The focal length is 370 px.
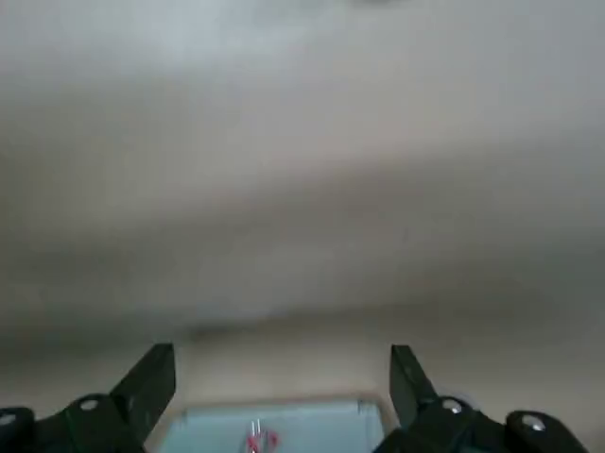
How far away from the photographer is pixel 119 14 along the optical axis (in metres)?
0.307

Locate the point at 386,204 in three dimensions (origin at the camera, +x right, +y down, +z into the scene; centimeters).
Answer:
(7.5, -2.5, 33.5)

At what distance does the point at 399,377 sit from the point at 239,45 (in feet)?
0.943

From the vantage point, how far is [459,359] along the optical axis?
0.379 meters

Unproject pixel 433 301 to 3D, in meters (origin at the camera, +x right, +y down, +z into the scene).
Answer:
(0.128, 0.069, 0.362)

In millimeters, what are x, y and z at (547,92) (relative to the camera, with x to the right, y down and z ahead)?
(196, -112, 293)

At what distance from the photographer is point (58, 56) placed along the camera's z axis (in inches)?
12.71

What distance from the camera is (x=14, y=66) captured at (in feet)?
1.082

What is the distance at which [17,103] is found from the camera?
34.1 cm

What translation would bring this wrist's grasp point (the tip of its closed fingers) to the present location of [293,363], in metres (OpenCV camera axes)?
(-0.003, 0.095, 0.247)

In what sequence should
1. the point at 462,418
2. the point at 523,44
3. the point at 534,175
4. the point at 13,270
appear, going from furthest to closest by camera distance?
the point at 13,270 → the point at 534,175 → the point at 523,44 → the point at 462,418

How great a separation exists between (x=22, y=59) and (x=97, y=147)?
0.096 meters

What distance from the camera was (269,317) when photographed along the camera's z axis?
1.271 ft

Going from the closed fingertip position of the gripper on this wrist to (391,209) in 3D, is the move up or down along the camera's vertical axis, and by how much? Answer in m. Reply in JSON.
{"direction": "up", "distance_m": 0.071}

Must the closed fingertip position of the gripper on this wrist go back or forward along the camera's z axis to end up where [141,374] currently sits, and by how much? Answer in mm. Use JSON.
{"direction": "back", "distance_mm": 39}

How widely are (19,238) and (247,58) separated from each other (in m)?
0.309

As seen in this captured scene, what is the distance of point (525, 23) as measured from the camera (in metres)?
0.279

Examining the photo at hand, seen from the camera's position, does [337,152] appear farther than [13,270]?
No

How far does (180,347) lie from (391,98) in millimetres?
340

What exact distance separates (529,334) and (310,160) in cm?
27.7

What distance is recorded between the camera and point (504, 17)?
0.279m

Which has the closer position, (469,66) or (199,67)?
(469,66)

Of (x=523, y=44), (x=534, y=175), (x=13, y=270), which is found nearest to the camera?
(x=523, y=44)

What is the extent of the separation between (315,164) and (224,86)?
104mm

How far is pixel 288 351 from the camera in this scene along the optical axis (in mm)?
398

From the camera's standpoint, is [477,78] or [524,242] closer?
[477,78]

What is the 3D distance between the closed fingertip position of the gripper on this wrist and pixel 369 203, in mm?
208
